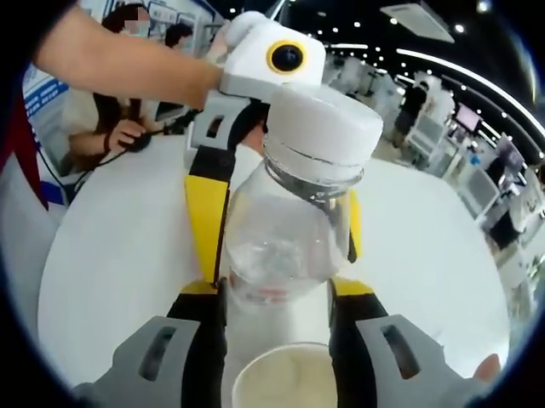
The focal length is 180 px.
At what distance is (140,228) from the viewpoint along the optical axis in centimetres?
18.5

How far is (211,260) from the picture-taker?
0.288 ft

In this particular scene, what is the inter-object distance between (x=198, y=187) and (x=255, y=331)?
0.461ft

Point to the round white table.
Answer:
(111, 264)

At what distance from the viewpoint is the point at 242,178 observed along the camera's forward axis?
0.28m

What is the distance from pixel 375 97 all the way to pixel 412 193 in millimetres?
3608

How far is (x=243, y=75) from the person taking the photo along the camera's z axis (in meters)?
0.10

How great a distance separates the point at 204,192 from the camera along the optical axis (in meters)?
0.09

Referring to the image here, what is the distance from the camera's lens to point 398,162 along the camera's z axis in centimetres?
230.4

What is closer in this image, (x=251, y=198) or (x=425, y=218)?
(x=251, y=198)

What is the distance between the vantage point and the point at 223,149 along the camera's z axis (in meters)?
0.11

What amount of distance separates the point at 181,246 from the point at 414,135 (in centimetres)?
282.3

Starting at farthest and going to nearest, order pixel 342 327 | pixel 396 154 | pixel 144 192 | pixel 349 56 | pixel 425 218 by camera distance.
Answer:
pixel 349 56 → pixel 396 154 → pixel 425 218 → pixel 144 192 → pixel 342 327

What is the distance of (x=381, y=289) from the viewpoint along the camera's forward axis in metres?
0.18

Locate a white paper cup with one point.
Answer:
(295, 379)

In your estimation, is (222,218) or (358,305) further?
(222,218)

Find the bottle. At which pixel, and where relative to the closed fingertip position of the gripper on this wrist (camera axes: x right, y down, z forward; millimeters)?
[286,238], offset (-7, -41, -60)

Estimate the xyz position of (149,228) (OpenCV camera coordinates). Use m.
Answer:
(-0.162, 0.035, 0.189)

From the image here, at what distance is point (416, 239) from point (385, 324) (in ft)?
0.99

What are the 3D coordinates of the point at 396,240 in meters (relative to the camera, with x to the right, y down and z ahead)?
(0.201, 0.068, 0.249)
